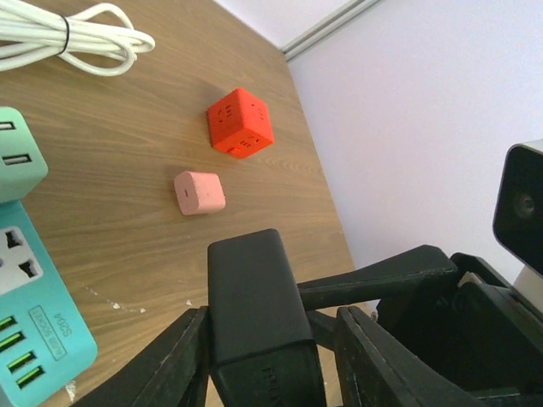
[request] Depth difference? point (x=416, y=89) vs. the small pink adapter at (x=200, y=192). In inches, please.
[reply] about 12.7 inches
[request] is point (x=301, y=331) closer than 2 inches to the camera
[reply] no
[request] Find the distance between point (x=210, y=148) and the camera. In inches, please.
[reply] about 16.6 inches
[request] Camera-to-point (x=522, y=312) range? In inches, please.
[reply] about 4.9 inches
